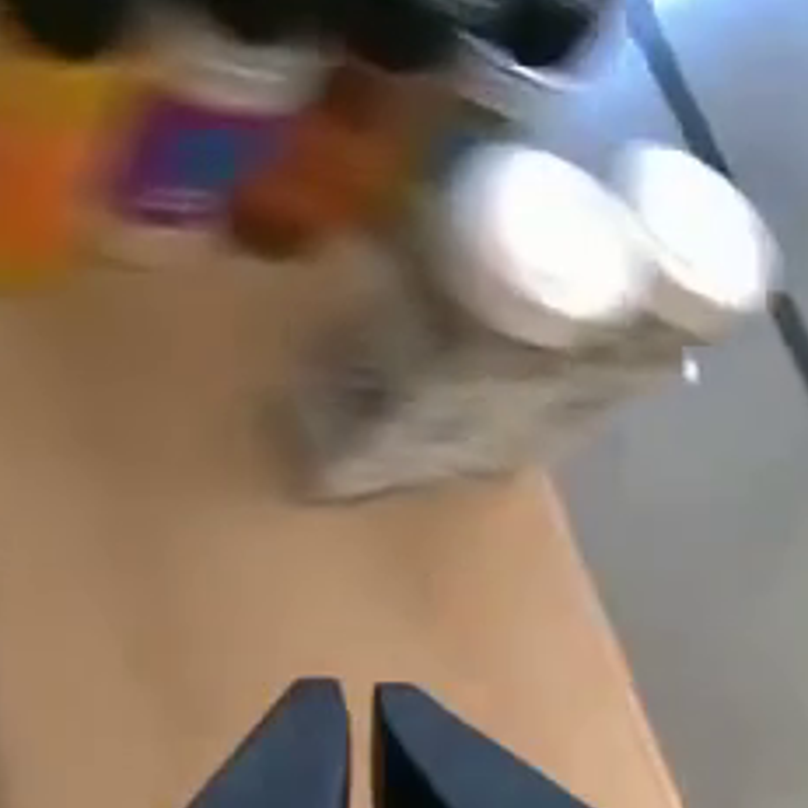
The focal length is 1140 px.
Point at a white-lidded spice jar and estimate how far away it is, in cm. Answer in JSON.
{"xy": [550, 295], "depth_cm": 24.3}
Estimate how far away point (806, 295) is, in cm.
192.9
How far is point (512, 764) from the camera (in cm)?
8.6
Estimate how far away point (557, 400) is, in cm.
29.6
